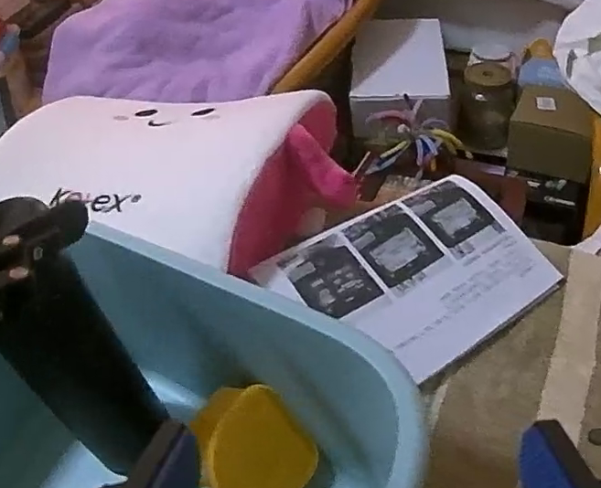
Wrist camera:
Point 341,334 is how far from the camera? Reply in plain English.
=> From where the picture was taken, point 341,334 is about 25.8 cm away.
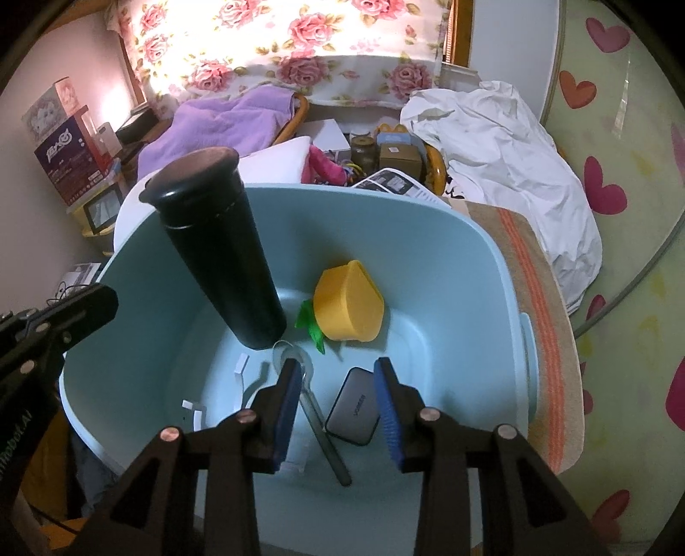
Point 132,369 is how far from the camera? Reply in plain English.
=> From where the picture was taken, point 132,369 is about 20.4 cm away.
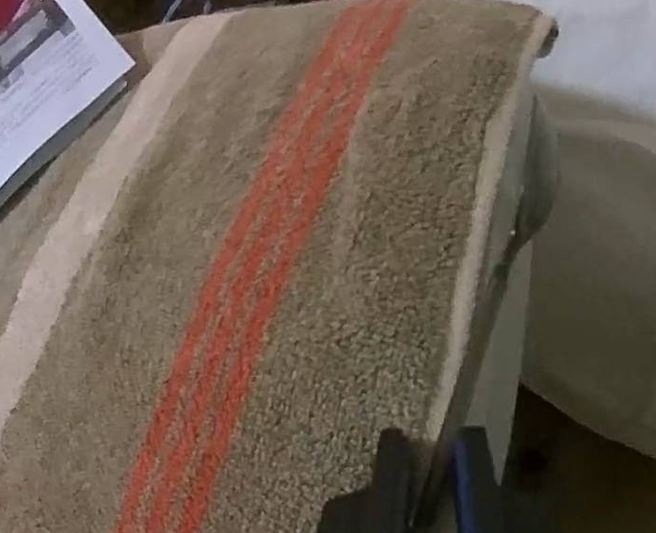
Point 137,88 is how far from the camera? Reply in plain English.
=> From where the picture was taken, point 137,88 is about 26.1 cm away.
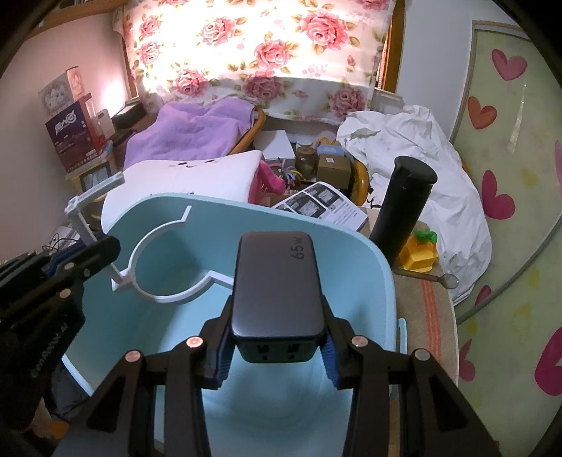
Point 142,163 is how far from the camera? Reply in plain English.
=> From where the picture was taken, point 142,163 is about 46.0 cm away.
